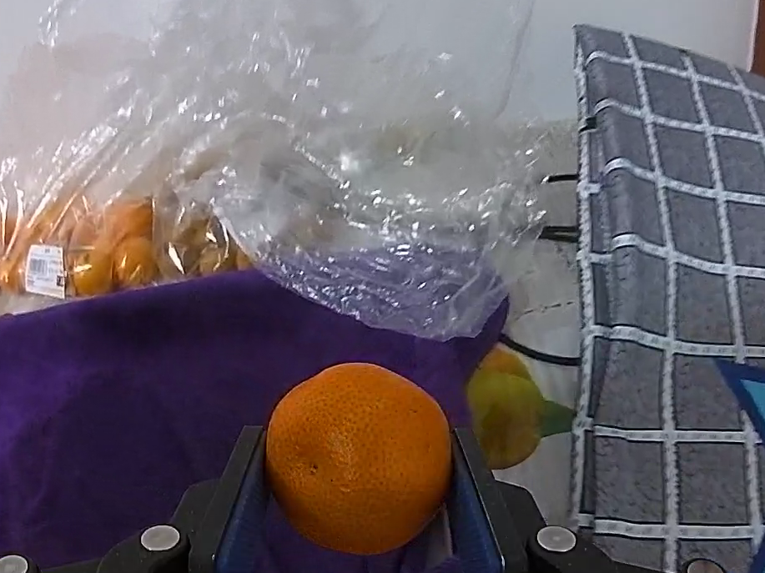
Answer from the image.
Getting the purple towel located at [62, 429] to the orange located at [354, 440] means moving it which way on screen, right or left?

right

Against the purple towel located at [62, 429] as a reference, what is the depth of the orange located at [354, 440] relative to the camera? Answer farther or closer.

closer

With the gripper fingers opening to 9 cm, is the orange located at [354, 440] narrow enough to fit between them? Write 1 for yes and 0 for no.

1

